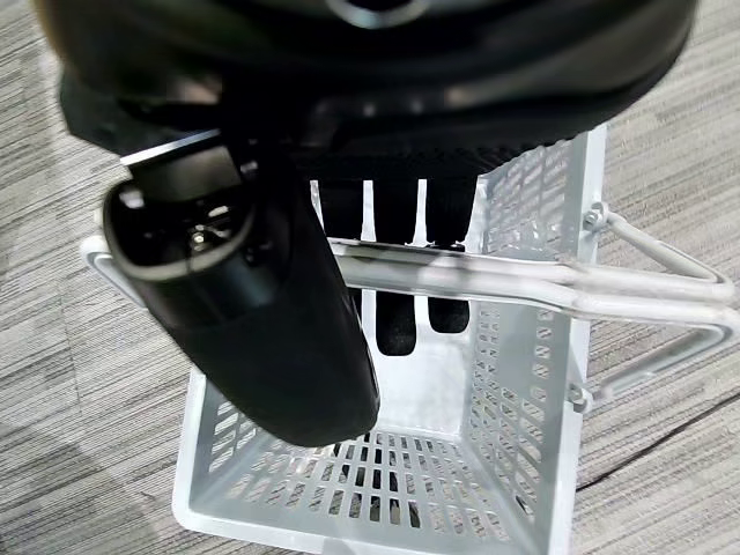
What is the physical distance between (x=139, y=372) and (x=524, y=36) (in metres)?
0.709

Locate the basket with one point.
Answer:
(519, 370)

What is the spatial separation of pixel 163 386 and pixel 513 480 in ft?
1.844

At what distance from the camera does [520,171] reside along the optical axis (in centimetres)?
32.0

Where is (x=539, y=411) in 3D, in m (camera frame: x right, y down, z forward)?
(0.128, 0.093, 0.264)

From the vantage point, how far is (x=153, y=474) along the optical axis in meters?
0.567

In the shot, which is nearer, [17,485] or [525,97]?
[525,97]

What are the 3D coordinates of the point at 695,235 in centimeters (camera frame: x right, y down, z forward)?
(61.2, -10.1, 65.2)

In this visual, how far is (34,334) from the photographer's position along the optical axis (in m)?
0.599

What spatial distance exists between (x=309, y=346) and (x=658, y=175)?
0.864 meters

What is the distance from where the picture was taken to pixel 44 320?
0.603 meters

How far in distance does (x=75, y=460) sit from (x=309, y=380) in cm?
73.8

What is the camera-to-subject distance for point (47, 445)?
0.570 meters

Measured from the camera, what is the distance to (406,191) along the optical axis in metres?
0.107

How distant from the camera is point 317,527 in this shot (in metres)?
0.240

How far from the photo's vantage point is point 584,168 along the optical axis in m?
0.216

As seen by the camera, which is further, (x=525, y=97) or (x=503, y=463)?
(x=503, y=463)

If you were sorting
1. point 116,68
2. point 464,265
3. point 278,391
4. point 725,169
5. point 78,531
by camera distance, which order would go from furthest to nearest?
point 725,169, point 78,531, point 464,265, point 278,391, point 116,68
